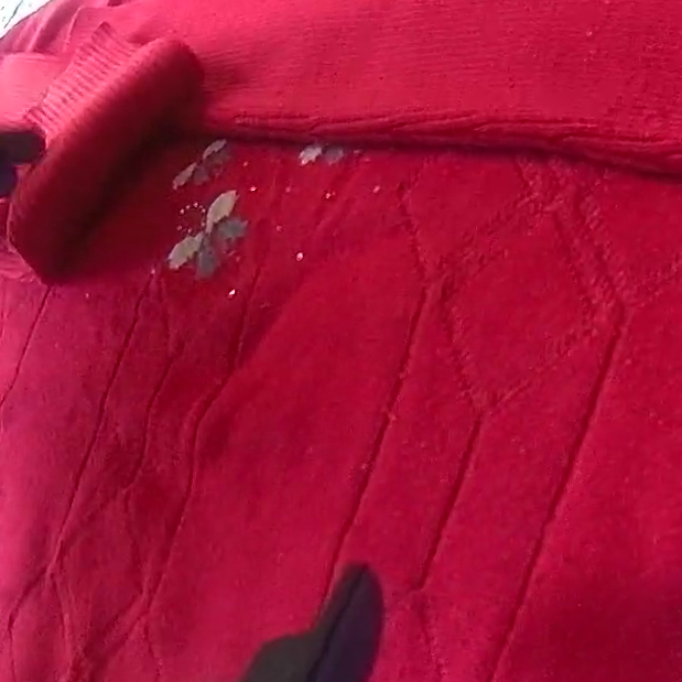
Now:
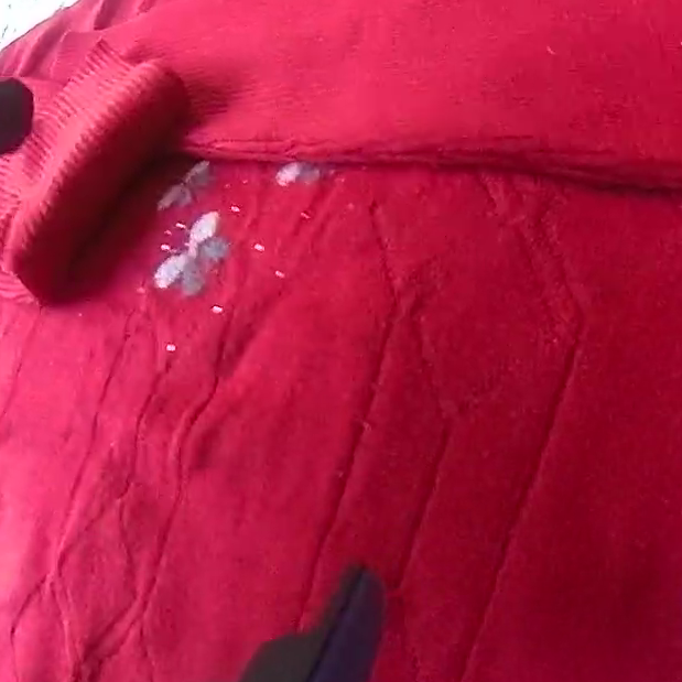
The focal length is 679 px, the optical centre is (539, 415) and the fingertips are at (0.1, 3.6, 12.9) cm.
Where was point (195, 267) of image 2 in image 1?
[211, 247]
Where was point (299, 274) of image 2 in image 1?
[321, 256]
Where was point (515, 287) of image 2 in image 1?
[552, 275]
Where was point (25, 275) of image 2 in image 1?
[29, 253]
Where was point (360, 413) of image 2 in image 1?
[386, 404]
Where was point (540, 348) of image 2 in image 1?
[578, 340]
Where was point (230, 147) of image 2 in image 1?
[250, 124]
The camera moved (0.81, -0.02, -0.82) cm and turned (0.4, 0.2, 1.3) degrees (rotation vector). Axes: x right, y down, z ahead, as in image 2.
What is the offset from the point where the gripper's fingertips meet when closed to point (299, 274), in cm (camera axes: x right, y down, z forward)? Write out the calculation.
In image 1: (321, 256)
Lens distortion: too large to triangulate
Depth: about 19.8 cm
Right of the camera: about -7.5 cm
Down from the camera: about -4.4 cm
Offset = (right, down, depth) - fingertips = (-7.5, -4.4, 19.8) - (0.1, 3.6, 12.9) = (-7.6, -8.0, 6.9) cm
Between the fingers? no
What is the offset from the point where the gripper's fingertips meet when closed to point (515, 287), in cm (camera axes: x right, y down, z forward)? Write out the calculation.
In image 1: (552, 275)
Lens distortion: small
Without the rotation = (552, 275) rotated by (-0.4, -0.2, -1.3) degrees = (546, 280)
Disparity in x = 546 - 515 = 31 px
Pixels from centre = 546 - 539 = 7 px
Depth = (focal length * move right - pixels from centre * move ahead) / disparity = (679 * 0.81 - 7 * (-0.82)) / 31 = (549.99 - (-5.74)) / 31 = 555.73 / 31 = 17.9 cm
Right of the camera = (x - centre x) * depth / focal length = (515 - 539) * 17.9 / 679 = -0.6 cm
Down from the camera = (y - centre y) * depth / focal length = (287 - 415) * 17.9 / 679 = -3.4 cm
Offset = (right, down, depth) - fingertips = (-0.6, -3.4, 17.9) - (0.1, 3.6, 12.9) = (-0.7, -7.0, 5.0) cm
Between the fingers? no
